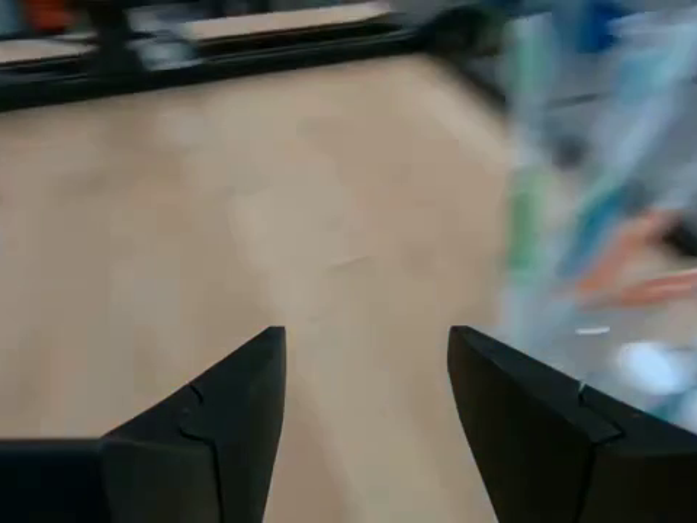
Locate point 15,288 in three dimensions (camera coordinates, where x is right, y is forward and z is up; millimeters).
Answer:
(-221, 295, -18)

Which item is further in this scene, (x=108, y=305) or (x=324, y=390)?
(x=108, y=305)

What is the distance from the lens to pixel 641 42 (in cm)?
20.9

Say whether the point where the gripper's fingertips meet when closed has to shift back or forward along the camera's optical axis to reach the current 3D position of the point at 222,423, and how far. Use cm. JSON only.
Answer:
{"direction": "back", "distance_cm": 4.8}

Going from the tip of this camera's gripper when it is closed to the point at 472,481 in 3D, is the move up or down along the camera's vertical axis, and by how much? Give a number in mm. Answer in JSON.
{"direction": "down", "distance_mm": 91}

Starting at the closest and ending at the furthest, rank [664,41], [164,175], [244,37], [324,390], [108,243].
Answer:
[664,41] → [324,390] → [108,243] → [164,175] → [244,37]

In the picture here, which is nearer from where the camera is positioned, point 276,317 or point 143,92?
point 276,317

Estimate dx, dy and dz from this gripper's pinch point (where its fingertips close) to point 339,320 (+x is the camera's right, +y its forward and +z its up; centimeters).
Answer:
(-1.1, 19.0, -1.8)

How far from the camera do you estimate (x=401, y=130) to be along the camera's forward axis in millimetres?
464

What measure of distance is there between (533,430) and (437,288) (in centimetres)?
25.4

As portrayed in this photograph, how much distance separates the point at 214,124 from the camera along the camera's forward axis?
448 mm

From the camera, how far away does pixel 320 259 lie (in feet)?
1.099

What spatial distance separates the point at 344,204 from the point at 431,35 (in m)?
0.330

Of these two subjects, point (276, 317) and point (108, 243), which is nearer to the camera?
point (276, 317)

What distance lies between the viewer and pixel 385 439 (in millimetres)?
249

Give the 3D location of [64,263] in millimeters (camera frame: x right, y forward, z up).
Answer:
(-198, 313, -1)

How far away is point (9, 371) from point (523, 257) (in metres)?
0.291

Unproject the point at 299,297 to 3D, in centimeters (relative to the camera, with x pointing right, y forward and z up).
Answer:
(-3.3, 31.0, -2.4)

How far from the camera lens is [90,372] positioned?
25.9cm

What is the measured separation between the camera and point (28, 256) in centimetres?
31.5

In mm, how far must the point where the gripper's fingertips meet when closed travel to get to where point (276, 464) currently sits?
156

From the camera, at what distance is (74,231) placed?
335 mm

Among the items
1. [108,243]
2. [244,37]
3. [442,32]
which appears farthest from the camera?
[442,32]

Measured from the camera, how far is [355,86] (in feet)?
1.707

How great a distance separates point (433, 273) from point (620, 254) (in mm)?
133

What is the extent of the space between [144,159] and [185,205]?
7.8 centimetres

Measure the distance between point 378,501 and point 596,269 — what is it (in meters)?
0.150
